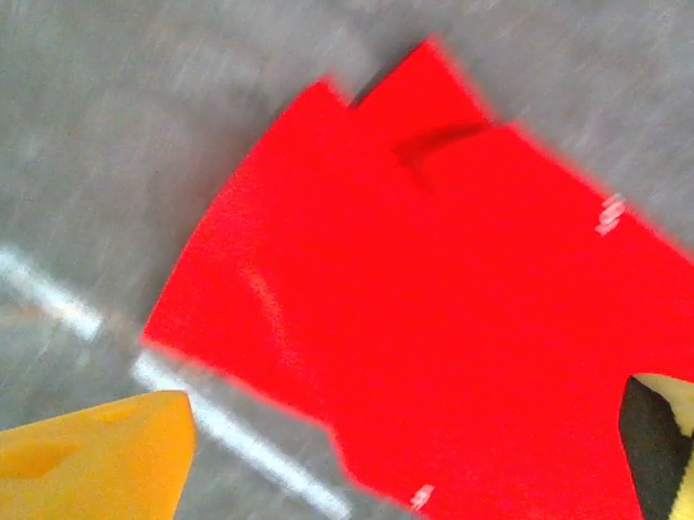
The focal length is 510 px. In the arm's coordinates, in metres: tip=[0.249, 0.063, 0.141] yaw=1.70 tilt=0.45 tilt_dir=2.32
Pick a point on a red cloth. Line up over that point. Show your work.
Red cloth: at (400, 270)
Going straight down, the gripper lands at: (297, 247)
Gap right in the picture: about 0.043 m
Gap up in the picture: about -0.015 m
Picture right, in the arm's axes = (cos(yaw), sin(yaw)) = (cos(1.70), sin(1.70)) = (-0.129, 0.992)
Picture up, in the arm's axes = (-sin(yaw), cos(yaw)) = (-0.992, -0.129)
Move = gap right * picture right + gap up * picture up = 0.043 * (-0.129, 0.992) + (-0.015) * (-0.992, -0.129) = (0.009, 0.045) m
Target = tip + move = (0.249, 0.063) + (0.009, 0.045) = (0.258, 0.108) m
Length of the move = sqrt(0.009^2 + 0.045^2) = 0.046 m
Lined up before the move (within 0.02 m)? 0.046 >= 0.02, so no
